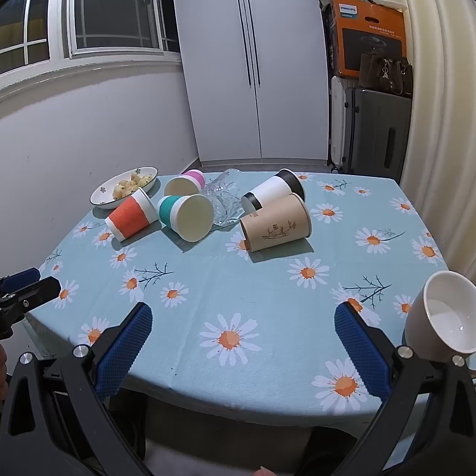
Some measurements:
In a horizontally flipped copy of this photo, is the brown paper cup located at column 281, row 222 to the right or left of the teal-banded cup located at column 188, row 215?
Answer: left
To put the teal-banded cup located at column 188, row 215 on the opposite side of the brown paper cup located at column 281, row 222 in the camera's view, should it be moved left or right?
Answer: right
